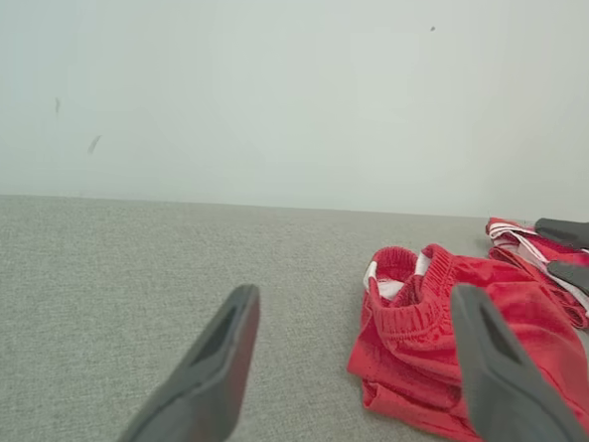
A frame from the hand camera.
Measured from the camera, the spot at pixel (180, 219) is 15.9 inches away.
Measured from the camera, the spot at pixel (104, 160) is 21.4 inches away.
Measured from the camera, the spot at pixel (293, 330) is 11.6 inches away.
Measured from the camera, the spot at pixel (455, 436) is 9.2 inches away.
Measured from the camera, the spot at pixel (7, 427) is 8.0 inches away.
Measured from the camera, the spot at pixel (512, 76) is 27.1 inches away.
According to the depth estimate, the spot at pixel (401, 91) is 25.1 inches from the camera.
